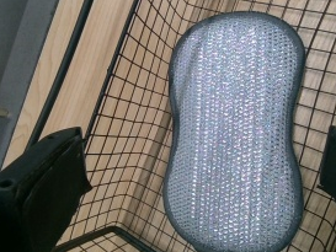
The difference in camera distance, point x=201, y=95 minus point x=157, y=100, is -0.04 m.
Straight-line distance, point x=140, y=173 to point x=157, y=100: 0.07 m.
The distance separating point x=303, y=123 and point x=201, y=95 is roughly 0.07 m.
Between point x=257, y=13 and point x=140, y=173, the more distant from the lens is point x=140, y=173.
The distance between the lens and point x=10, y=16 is 1.33 m.
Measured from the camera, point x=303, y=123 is 0.18 m away.
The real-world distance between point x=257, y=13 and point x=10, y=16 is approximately 1.50 m.
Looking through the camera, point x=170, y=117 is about 0.23 m away.
